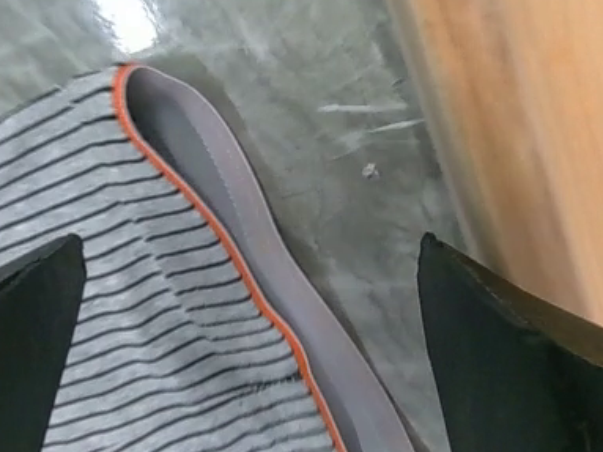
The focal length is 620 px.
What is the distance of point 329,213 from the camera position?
0.599 ft

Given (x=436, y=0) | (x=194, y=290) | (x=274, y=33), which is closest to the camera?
(x=436, y=0)

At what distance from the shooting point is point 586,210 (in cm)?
17.4

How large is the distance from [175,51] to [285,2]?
33mm

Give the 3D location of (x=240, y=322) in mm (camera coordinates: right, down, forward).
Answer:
(-19, 30, 197)

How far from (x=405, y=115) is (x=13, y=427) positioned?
0.396ft

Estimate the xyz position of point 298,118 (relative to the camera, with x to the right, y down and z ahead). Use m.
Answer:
(-0.001, -0.030, 0.173)

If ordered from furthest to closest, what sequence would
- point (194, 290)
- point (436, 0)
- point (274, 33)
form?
point (194, 290) > point (274, 33) > point (436, 0)

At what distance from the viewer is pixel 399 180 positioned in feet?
0.58

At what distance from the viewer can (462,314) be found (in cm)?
11.6

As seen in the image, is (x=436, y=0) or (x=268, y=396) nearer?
(x=436, y=0)

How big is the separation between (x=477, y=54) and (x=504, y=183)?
0.03m

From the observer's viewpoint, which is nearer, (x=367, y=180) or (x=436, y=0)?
(x=436, y=0)

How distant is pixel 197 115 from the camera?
0.571ft

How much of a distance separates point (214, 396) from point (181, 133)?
0.09m

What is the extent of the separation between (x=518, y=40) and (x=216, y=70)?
81 millimetres

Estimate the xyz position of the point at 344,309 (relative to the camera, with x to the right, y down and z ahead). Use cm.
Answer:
(1.3, 2.5, 19.3)

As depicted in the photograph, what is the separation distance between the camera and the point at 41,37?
0.551 ft

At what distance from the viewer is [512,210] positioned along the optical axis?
0.13m

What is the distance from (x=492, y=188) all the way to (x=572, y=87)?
57 millimetres

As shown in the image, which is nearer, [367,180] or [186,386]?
[367,180]

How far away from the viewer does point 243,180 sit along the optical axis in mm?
180

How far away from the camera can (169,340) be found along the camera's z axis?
0.658 feet
